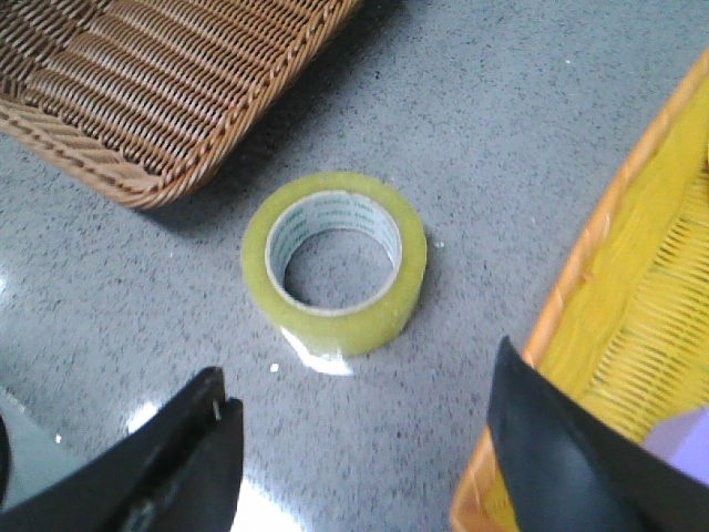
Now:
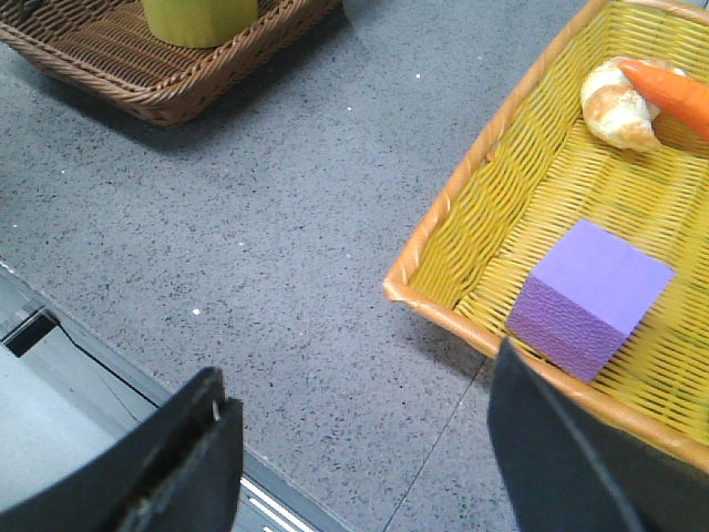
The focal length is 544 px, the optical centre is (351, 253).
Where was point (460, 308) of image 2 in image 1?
hidden
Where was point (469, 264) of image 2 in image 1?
hidden
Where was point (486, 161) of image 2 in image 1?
[583, 282]
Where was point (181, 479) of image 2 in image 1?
on the gripper
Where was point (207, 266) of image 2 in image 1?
hidden
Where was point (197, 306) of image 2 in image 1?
hidden
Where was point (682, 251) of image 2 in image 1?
out of view
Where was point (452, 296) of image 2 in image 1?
hidden
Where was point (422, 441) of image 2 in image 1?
out of view
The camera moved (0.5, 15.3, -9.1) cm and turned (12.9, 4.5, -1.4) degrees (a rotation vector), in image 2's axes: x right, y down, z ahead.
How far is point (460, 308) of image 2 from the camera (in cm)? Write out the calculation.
Same point in image 1: hidden, so can't triangulate
Estimated depth: about 35.9 cm
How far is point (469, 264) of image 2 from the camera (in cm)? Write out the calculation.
Same point in image 1: hidden, so can't triangulate
Estimated depth: about 36.8 cm
